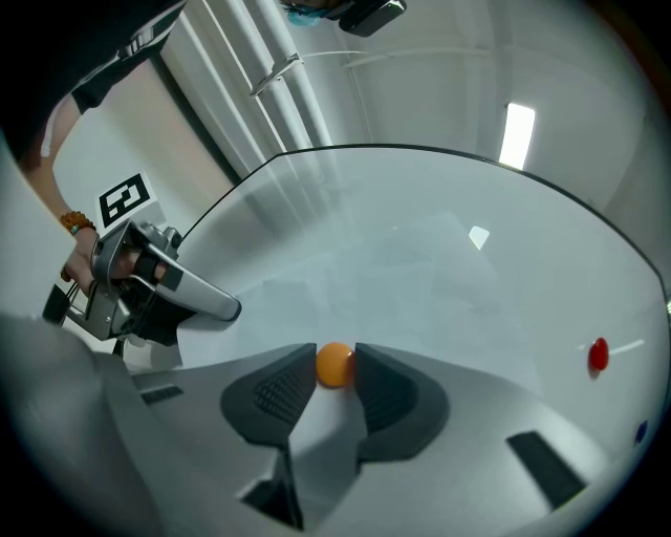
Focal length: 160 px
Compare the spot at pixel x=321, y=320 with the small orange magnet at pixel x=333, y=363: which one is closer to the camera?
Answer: The small orange magnet at pixel x=333, y=363
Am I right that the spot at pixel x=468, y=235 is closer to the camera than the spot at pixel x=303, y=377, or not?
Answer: No
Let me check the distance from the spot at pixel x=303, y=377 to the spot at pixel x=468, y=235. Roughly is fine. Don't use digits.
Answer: Nineteen centimetres
